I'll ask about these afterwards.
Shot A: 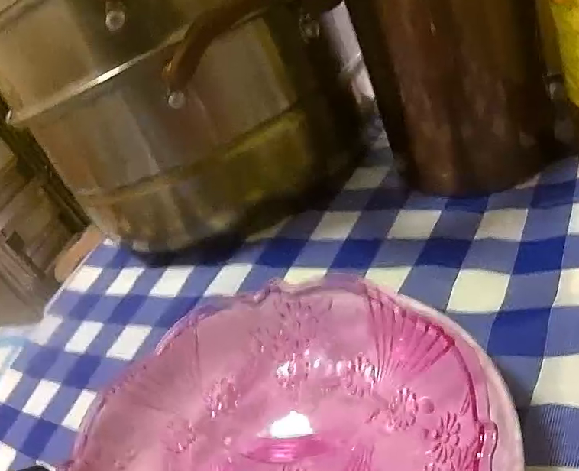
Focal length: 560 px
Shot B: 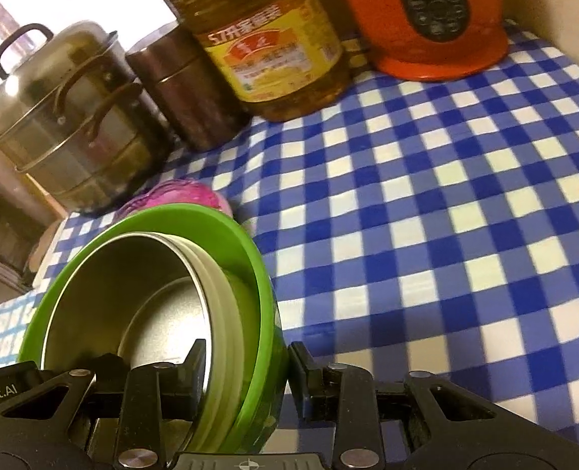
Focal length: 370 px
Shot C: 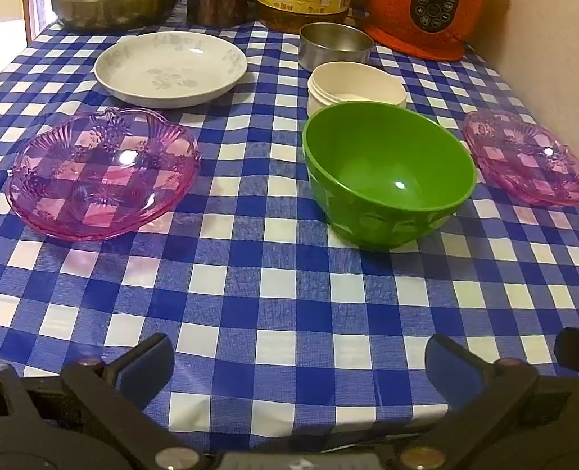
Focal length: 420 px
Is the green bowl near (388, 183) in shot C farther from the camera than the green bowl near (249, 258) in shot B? Yes
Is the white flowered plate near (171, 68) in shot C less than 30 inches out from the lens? Yes
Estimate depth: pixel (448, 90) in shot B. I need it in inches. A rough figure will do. 16 inches
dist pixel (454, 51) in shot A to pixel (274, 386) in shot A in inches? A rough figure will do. 8 inches
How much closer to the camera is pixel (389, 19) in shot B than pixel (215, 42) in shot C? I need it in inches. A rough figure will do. 7 inches
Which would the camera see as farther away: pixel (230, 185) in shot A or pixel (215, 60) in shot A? Pixel (230, 185) in shot A
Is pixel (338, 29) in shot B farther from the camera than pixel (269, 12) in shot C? No
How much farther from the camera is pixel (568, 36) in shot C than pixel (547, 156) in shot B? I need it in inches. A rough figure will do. 8 inches
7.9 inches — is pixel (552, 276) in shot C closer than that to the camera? No
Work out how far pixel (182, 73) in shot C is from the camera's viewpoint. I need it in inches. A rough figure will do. 21 inches
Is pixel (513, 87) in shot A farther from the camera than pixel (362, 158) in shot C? No
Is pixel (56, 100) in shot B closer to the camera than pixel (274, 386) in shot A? No
